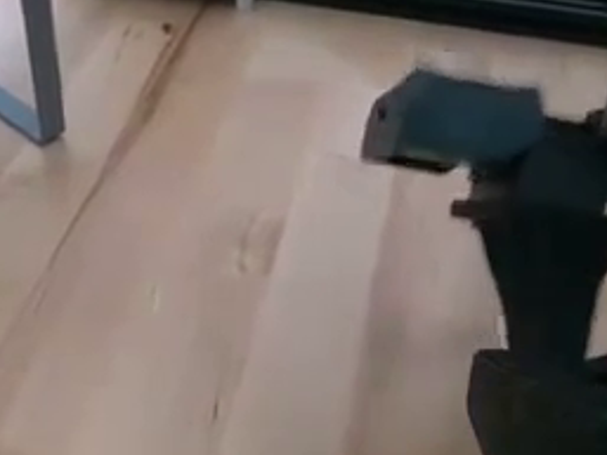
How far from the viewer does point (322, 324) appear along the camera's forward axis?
312 millimetres

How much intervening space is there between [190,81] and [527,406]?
366mm

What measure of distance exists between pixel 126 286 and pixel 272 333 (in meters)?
0.063

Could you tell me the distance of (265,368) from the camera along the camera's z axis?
0.952ft

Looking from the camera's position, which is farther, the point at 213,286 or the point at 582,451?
the point at 213,286

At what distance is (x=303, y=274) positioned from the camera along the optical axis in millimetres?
331

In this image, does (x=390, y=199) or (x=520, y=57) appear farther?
(x=520, y=57)

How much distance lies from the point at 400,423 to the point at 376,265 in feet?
0.267

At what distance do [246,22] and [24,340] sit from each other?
0.952 feet

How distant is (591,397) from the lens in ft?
0.310

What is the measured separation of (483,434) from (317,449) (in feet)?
0.540

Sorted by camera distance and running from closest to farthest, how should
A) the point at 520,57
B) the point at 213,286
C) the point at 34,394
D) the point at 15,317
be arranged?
1. the point at 34,394
2. the point at 15,317
3. the point at 213,286
4. the point at 520,57

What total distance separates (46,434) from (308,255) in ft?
0.458

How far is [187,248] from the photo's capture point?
333mm

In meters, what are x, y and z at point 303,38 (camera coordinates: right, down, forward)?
(-0.002, -0.118, 0.492)

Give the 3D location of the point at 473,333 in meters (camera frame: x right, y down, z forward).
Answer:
(0.066, 0.043, 0.321)

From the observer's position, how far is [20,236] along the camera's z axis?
0.323 meters

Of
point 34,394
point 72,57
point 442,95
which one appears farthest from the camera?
point 72,57

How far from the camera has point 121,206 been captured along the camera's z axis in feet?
1.141

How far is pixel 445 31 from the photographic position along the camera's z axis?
517 mm

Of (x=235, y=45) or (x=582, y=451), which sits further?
(x=235, y=45)

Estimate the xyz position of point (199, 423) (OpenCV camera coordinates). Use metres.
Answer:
(-0.037, 0.069, 0.266)

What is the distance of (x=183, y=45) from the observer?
0.468 m
